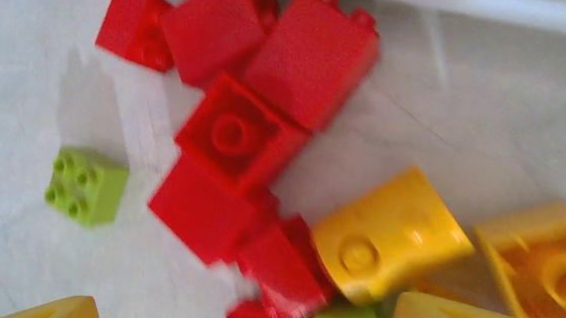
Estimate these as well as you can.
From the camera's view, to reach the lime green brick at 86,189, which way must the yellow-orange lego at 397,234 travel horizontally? Left
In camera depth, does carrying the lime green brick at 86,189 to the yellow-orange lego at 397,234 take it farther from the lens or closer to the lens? Closer
